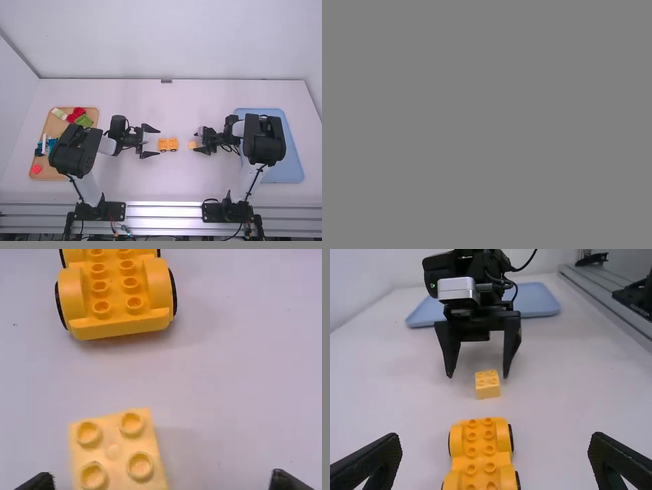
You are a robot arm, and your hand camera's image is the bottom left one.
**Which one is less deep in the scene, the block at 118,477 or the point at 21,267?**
block at 118,477

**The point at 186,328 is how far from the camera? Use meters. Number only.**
0.159

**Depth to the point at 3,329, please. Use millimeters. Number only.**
160

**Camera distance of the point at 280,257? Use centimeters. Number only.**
19.9

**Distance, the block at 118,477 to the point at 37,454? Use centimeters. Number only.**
5.0

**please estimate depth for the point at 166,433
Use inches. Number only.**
4.8

